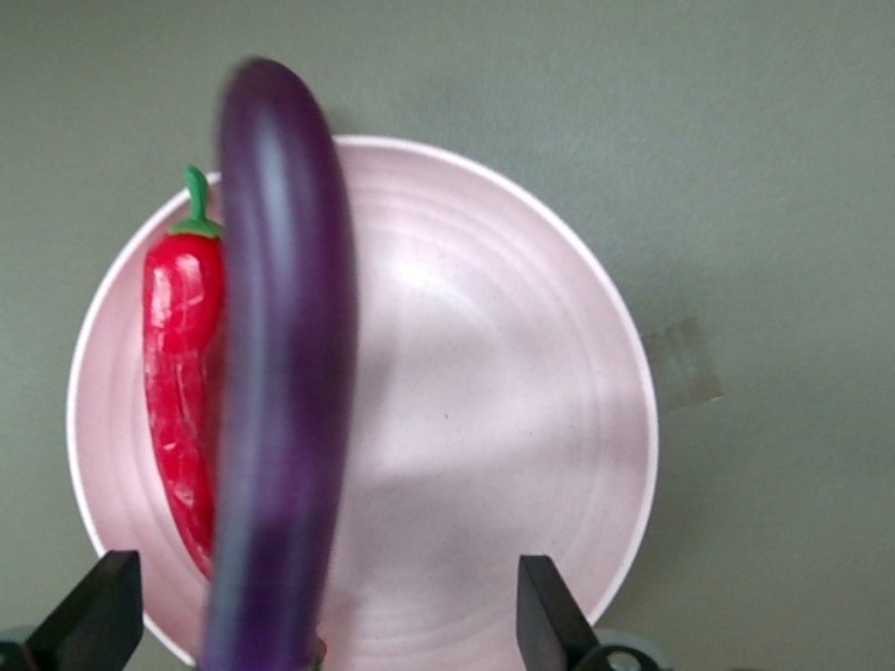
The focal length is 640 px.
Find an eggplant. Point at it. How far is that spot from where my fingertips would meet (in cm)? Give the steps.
Where the fingertips would meet: pixel (332, 567), depth: about 16.4 cm
Eggplant: pixel (289, 223), depth: about 16.6 cm
Forward = object depth - fingertip depth = 16.6 - 16.4 = 0.2 cm
Right of the fingertips: about -1.1 cm
Down from the fingertips: about -8.9 cm
Total distance = sqrt(forward^2 + right^2 + down^2) = sqrt(0.2^2 + (-1.1)^2 + (-8.9)^2) = 9.0 cm
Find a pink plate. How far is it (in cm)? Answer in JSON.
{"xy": [505, 424], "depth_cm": 22.0}
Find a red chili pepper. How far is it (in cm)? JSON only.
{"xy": [182, 302], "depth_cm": 19.9}
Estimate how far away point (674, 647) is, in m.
0.22
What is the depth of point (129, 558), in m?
0.14
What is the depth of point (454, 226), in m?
0.21
